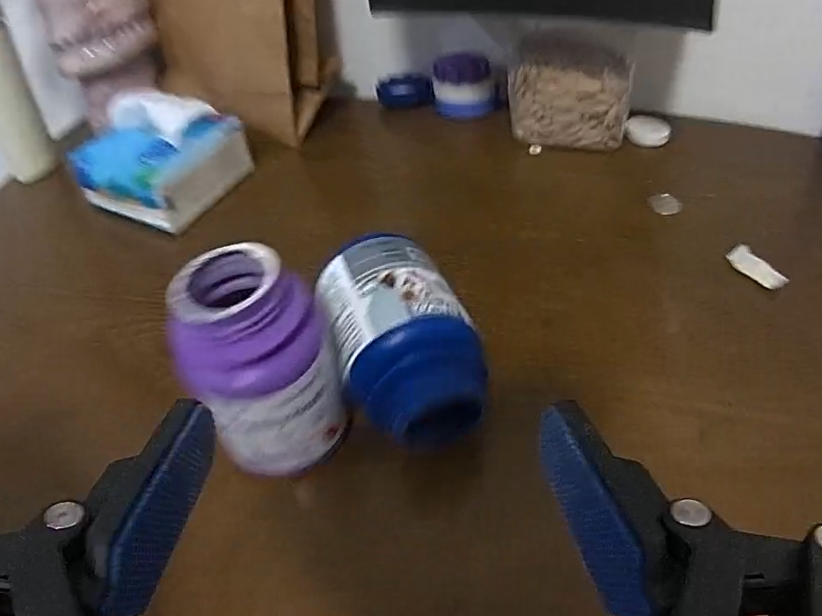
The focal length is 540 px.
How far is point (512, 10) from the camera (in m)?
0.33
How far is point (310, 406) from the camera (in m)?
0.21
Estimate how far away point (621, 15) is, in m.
0.30
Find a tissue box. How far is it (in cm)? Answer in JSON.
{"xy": [138, 177], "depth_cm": 38.1}
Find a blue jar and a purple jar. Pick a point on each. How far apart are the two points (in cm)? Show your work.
Blue jar: pixel (407, 339), depth ≈ 21.4 cm
Purple jar: pixel (250, 347), depth ≈ 19.2 cm
Offset across the image ≈ 5.8 cm
Depth offset = 21.4 - 19.2 = 2.2 cm
Total distance = √(offset across the image² + depth offset²) = √(5.8² + 2.2²) = 6.2 cm
